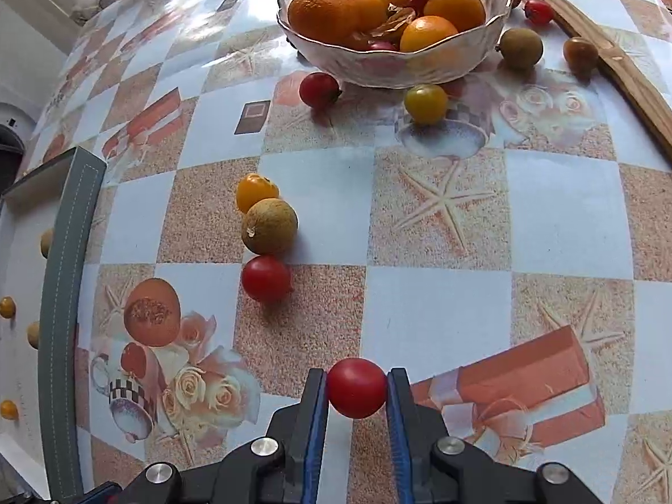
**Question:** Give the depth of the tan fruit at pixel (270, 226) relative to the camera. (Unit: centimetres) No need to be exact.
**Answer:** 15 cm

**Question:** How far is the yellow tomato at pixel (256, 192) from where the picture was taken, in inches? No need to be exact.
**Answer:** 6 in

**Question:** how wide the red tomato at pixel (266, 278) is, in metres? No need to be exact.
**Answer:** 0.02 m

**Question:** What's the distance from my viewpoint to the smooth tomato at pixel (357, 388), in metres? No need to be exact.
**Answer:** 0.11 m

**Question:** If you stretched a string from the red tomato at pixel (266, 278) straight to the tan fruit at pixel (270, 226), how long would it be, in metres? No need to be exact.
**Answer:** 0.02 m

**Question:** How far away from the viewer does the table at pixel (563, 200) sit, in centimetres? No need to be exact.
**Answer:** 14 cm

